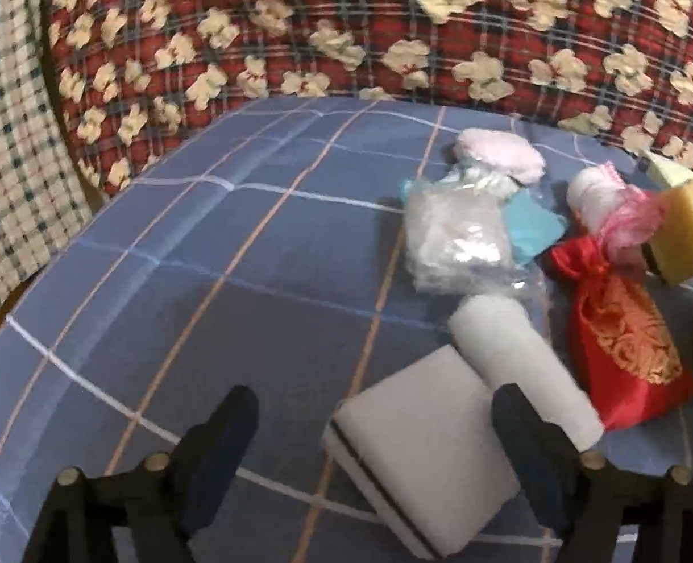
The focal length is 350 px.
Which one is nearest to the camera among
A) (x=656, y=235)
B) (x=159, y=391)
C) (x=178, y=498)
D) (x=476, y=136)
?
(x=178, y=498)

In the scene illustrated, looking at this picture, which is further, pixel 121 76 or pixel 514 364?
pixel 121 76

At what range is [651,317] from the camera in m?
0.117

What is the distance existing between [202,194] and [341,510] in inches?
9.67

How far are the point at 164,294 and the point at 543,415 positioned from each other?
0.199 meters

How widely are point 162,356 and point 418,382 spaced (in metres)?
0.127

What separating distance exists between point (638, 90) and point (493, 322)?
441mm

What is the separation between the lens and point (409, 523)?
0.080 meters

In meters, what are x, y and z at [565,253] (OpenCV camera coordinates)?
(0.127, -0.018, 0.173)

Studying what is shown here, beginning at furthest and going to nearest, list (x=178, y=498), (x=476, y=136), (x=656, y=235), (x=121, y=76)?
(x=121, y=76), (x=476, y=136), (x=656, y=235), (x=178, y=498)

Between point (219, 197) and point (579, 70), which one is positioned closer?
point (219, 197)

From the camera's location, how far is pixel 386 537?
9.9 centimetres

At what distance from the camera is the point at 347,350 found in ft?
0.518

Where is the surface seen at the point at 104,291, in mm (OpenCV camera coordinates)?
(-159, 4, 188)

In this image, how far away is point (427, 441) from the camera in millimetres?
94

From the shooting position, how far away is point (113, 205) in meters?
0.265

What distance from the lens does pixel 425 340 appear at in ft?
0.524

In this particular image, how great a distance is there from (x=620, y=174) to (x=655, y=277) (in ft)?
0.612

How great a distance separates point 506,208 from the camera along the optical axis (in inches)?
7.12

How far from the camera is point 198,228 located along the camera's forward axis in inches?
8.97

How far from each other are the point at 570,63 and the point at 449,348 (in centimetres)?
41.3

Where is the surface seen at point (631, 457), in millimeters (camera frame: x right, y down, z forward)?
(130, 80, 103)

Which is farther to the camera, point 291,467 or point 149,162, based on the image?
point 149,162
